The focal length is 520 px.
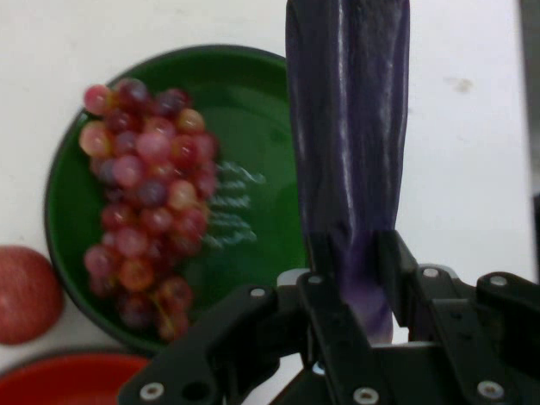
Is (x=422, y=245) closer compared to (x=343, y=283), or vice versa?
(x=343, y=283)

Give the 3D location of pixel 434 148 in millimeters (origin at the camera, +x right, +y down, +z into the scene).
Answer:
(121, -40, 384)

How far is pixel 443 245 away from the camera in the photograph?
36.5 centimetres

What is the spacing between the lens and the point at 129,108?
1.132 feet

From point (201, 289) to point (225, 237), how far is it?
0.130 feet

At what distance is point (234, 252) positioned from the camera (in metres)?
0.362

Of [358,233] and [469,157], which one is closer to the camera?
[358,233]

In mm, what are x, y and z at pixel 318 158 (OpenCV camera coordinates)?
(18, -16, 189)

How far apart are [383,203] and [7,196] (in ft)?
1.002

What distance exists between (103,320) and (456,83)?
0.992ft

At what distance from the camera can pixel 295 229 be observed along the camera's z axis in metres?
0.367

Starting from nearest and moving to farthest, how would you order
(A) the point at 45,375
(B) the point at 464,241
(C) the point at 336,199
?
1. (C) the point at 336,199
2. (A) the point at 45,375
3. (B) the point at 464,241

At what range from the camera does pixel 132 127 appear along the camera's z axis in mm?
342

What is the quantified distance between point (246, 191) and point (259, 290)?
0.227 m

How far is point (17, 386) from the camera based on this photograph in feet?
1.059

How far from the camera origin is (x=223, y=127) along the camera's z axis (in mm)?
385

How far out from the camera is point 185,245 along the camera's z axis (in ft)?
1.116

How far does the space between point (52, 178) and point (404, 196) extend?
0.242 m

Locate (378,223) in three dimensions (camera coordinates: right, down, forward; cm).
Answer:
(3.9, 0.8, 19.0)

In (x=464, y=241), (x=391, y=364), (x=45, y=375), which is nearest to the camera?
(x=391, y=364)

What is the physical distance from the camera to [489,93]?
1.291 feet

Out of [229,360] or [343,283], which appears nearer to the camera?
[229,360]

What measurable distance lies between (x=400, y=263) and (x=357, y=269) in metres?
0.026
